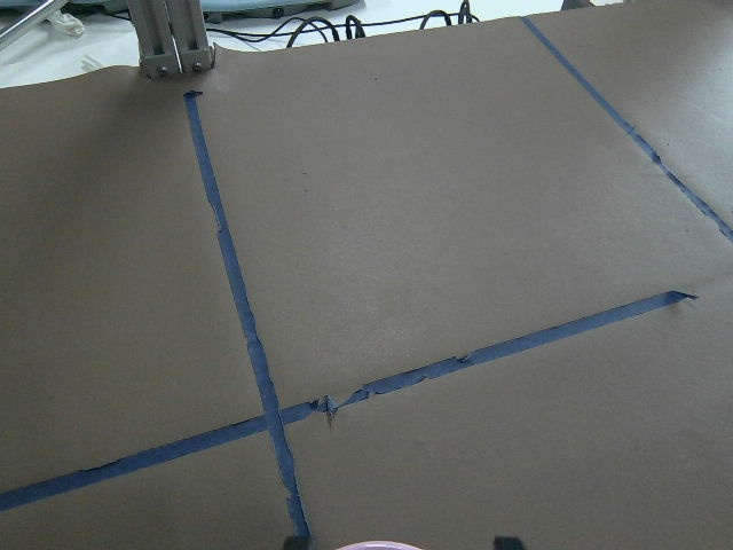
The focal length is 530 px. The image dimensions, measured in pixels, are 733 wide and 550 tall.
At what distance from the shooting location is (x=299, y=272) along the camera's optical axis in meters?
0.40

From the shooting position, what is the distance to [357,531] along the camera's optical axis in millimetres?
292

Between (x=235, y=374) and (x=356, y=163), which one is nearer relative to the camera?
(x=235, y=374)

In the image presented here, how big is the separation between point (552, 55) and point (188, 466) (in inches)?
21.71

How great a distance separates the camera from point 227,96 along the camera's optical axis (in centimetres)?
51.4

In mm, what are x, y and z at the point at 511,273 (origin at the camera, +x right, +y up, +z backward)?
(110, 4, -405)

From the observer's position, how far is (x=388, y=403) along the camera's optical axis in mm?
337

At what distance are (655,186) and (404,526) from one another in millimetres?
368

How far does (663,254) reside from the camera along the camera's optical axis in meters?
0.42

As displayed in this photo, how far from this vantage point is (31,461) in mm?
304

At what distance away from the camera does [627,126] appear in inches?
20.56

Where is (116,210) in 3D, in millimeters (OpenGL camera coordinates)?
(-199, 54, -422)

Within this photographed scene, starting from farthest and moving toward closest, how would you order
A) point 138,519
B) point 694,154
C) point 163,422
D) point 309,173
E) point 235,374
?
1. point 694,154
2. point 309,173
3. point 235,374
4. point 163,422
5. point 138,519

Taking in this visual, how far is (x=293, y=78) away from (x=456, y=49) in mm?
186

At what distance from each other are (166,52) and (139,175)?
5.53 inches

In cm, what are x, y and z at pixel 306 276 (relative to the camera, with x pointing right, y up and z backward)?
(-4.5, 0.1, -39.3)

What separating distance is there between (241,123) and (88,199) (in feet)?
0.49

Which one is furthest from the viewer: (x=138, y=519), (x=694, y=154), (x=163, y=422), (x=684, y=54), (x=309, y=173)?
(x=684, y=54)

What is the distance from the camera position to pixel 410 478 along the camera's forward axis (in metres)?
0.31

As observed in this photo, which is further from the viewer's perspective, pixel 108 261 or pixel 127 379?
pixel 108 261

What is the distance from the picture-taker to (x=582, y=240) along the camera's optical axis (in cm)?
42.9

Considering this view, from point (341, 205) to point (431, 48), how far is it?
10.23 inches

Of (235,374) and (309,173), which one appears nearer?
(235,374)
